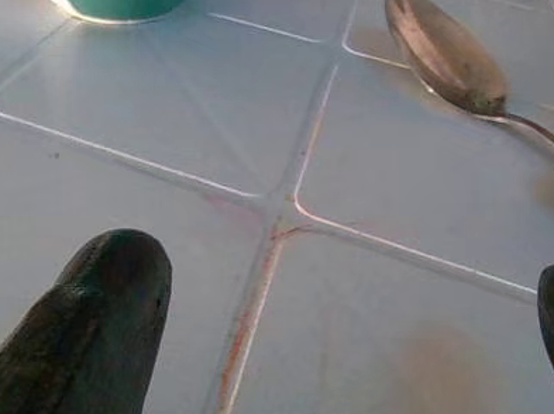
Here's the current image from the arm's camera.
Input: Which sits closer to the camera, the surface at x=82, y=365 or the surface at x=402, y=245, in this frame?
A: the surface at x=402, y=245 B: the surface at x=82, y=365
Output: B
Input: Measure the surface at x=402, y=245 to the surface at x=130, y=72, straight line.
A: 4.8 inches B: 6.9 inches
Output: A
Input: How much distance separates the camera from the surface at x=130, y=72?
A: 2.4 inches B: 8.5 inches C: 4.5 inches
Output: B
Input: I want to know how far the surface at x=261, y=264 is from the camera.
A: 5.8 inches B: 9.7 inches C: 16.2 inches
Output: A
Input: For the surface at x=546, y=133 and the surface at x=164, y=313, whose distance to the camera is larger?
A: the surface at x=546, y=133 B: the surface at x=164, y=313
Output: A
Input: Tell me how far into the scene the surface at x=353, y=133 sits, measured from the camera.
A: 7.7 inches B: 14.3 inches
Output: A
